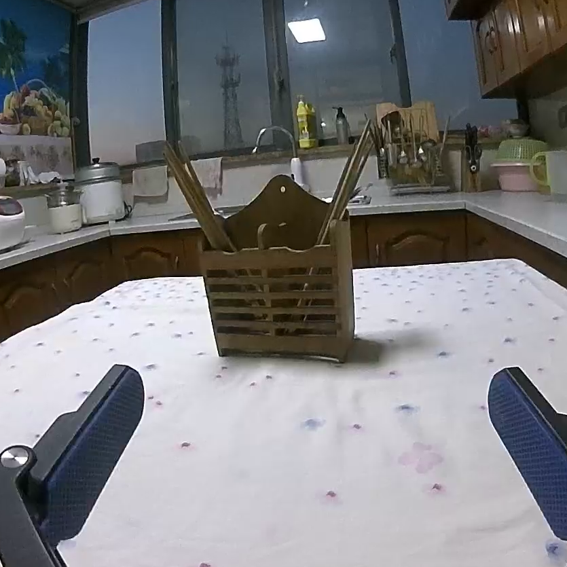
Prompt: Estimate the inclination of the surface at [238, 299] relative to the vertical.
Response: 1 deg

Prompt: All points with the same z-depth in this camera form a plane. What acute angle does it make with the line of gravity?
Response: 15 deg

